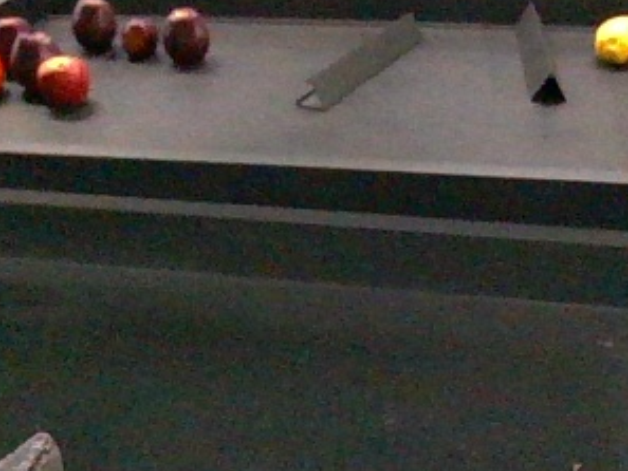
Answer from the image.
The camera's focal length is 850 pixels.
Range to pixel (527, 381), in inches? 28 inches
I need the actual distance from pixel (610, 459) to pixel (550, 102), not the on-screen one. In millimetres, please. 677 millimetres
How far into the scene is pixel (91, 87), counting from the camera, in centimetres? 129 centimetres
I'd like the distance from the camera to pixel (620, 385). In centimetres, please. 70 centimetres
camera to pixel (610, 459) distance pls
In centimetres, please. 63 centimetres
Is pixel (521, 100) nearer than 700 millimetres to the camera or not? nope
